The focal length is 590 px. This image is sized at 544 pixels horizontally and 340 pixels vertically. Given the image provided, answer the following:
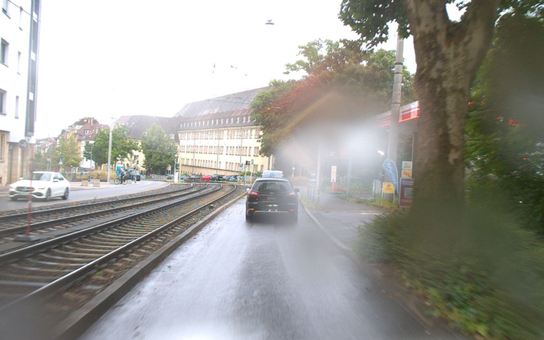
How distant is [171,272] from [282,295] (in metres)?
2.42

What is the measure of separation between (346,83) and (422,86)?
1982 inches

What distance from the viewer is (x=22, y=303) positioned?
6.53 m

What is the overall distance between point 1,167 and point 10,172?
5.66 m

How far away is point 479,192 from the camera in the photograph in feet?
57.5

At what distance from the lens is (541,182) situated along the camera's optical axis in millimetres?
14118

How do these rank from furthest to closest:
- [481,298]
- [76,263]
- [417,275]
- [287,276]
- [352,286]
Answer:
[76,263], [287,276], [352,286], [417,275], [481,298]

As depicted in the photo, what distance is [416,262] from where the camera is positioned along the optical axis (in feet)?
24.0

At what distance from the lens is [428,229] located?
778cm

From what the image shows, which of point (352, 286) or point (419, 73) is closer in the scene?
point (352, 286)

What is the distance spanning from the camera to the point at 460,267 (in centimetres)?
624

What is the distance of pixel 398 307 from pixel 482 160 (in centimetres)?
859

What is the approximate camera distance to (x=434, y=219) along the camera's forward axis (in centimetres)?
830

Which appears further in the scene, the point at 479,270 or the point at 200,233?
the point at 200,233

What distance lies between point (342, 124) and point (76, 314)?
1513 inches

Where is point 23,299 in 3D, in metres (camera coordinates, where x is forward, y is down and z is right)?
(6.59, 1.38, -2.79)

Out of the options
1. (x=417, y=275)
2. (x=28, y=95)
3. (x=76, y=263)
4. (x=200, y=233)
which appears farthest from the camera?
(x=28, y=95)

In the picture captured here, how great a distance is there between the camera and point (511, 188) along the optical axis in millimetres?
14805

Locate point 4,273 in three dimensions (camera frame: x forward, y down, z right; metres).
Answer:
(8.74, 1.47, -3.98)

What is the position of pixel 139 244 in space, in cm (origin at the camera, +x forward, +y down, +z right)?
(1243, 150, -279)

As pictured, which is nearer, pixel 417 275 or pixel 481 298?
pixel 481 298

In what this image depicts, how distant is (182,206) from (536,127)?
1734 centimetres

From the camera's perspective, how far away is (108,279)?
855 centimetres
